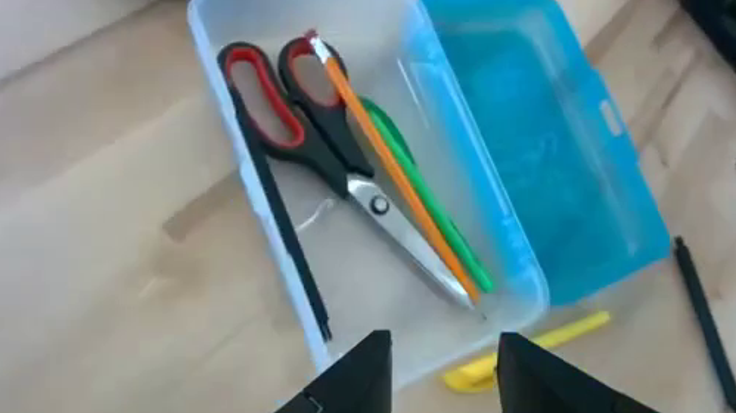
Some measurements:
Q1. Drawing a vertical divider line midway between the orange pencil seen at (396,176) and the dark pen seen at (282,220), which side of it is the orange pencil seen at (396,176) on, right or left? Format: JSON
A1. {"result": "right"}

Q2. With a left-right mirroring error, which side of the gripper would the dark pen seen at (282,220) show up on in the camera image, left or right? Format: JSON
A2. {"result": "right"}

